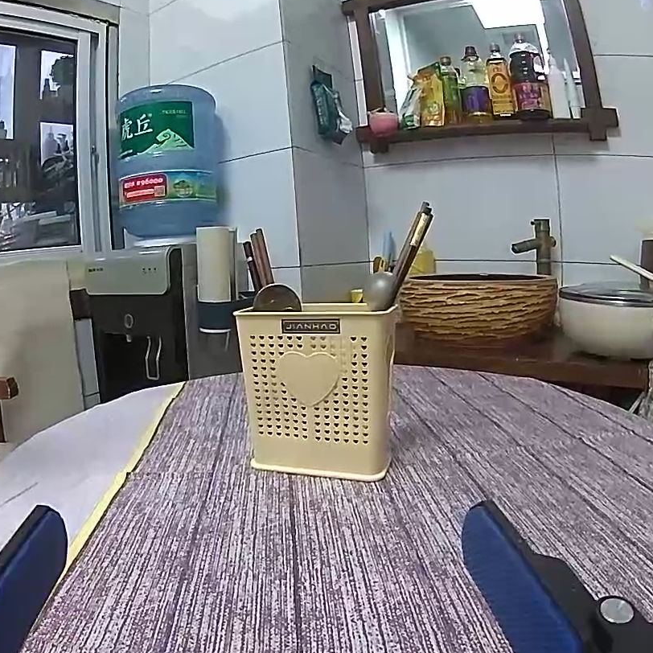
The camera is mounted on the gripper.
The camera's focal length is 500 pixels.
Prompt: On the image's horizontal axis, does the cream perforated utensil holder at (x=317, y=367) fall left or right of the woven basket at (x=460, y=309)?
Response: left

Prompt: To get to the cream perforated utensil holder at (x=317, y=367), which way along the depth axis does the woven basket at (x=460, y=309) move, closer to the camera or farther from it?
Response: closer

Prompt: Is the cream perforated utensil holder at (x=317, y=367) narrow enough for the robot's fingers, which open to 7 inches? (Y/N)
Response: Y

